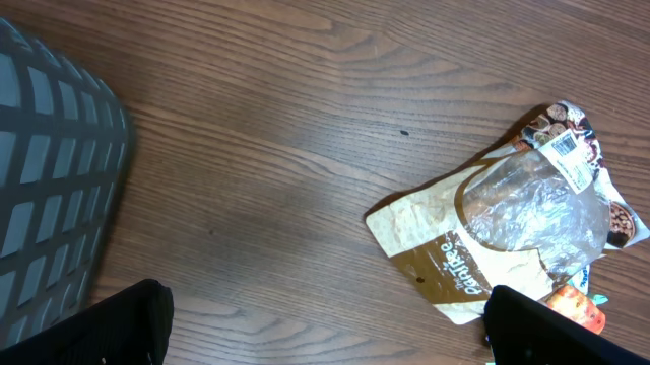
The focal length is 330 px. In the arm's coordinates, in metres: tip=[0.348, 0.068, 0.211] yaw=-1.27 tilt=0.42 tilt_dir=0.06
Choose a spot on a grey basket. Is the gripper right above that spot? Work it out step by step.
Grey basket: at (66, 127)
Where the gripper would land: (301, 206)
Offset right in the image ≈ -0.135 m
Offset up in the image ≈ 0.060 m
Image right, in the arm's axes = (cos(yaw), sin(yaw)) = (cos(-1.27), sin(-1.27)) = (0.296, -0.955)
Image up, in the arm's axes = (-sin(yaw), cos(yaw)) = (0.955, 0.296)
Move = offset right × image right + offset up × image up = -0.135 × (0.296, -0.955) + 0.060 × (0.955, 0.296) = (0.017, 0.147) m
New position = tip + move = (0.348, 0.068) + (0.017, 0.147) = (0.365, 0.215) m
Distance to move = √(0.017² + 0.147²) = 0.148 m
Lined up (within 0.02 m)? 0.148 ≥ 0.02, so no
